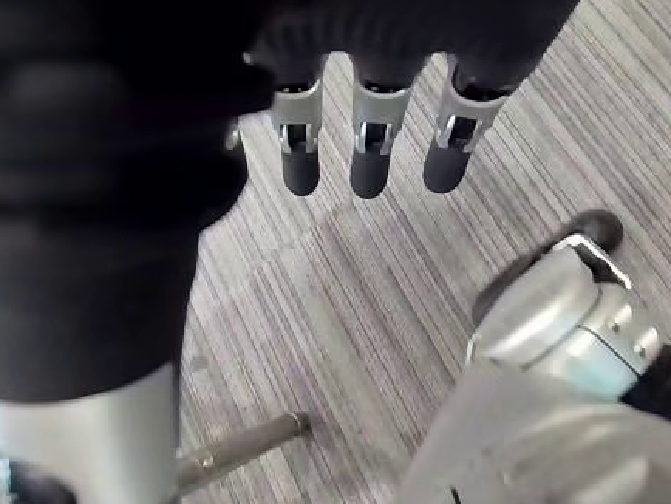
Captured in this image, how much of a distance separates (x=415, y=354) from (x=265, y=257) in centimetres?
26.8

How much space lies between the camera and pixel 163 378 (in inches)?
4.54

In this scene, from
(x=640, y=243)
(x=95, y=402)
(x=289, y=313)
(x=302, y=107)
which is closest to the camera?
(x=95, y=402)

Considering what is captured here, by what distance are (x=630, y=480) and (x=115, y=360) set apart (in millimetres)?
149

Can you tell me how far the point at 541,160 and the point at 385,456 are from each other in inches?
16.43

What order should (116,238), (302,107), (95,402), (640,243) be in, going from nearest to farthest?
(116,238), (95,402), (302,107), (640,243)

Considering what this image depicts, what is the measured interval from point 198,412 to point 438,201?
1.626 feet

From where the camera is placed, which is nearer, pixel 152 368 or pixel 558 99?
pixel 152 368

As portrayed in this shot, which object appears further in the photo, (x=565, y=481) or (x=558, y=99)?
(x=558, y=99)

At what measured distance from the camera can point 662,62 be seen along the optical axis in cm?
55.2

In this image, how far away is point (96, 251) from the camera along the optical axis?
2.54 inches

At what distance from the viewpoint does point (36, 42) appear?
4.9cm

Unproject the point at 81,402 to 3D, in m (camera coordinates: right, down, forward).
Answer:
(-0.059, 0.035, 0.102)

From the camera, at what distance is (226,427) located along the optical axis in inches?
27.92

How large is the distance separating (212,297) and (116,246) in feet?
2.339

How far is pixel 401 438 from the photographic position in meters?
0.600

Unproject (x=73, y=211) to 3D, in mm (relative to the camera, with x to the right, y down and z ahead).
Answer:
(-35, -6, 60)

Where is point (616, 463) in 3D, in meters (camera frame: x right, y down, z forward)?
(0.088, 0.067, 0.152)

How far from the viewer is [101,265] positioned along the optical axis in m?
0.067

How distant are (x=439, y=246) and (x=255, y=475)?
42.6 centimetres

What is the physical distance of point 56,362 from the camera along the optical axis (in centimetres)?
9.1

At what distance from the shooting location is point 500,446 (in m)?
0.192

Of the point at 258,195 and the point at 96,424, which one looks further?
the point at 258,195
